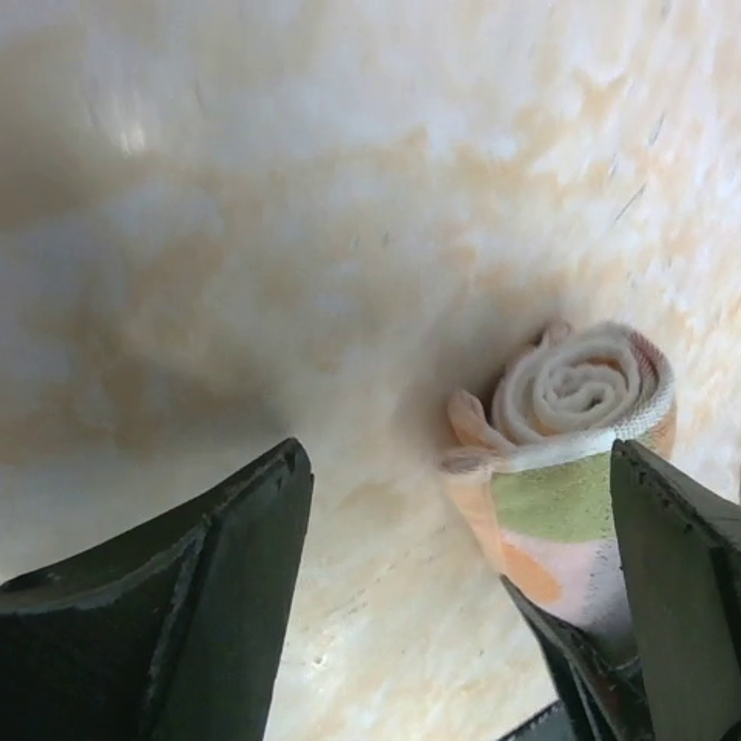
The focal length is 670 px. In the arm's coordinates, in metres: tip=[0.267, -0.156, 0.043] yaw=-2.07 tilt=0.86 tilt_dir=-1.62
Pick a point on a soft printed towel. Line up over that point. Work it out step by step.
Soft printed towel: at (585, 386)
Where the gripper would land: (365, 401)
Offset right in the image ≈ 0.049 m
Offset up in the image ≈ -0.003 m
Image right, in the arm's axes = (cos(yaw), sin(yaw)) = (cos(-2.07), sin(-2.07)) = (-0.479, -0.878)
Image up, in the arm's axes = (-sin(yaw), cos(yaw)) = (0.878, -0.479)
Move = offset right * image right + offset up * image up = 0.049 * (-0.479, -0.878) + (-0.003) * (0.878, -0.479) = (-0.026, -0.042) m
Goal = tip + move = (0.267, -0.156) + (-0.026, -0.042) = (0.241, -0.198) m
Distance to move = sqrt((-0.026)^2 + (-0.042)^2) = 0.049 m
Lined up already (within 0.02 m)? 0.049 >= 0.02, so no
